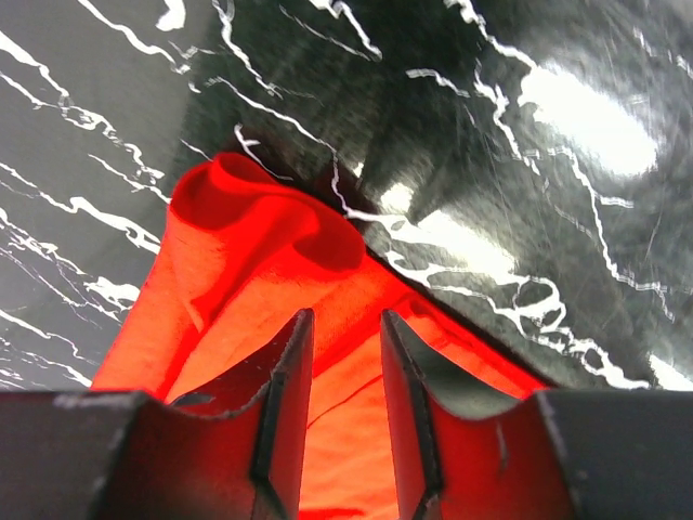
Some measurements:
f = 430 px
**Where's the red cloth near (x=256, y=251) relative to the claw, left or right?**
left

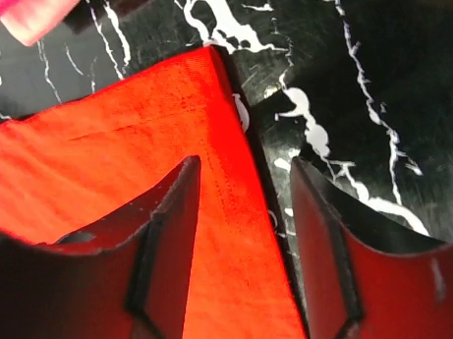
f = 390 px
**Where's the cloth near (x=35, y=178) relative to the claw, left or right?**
left

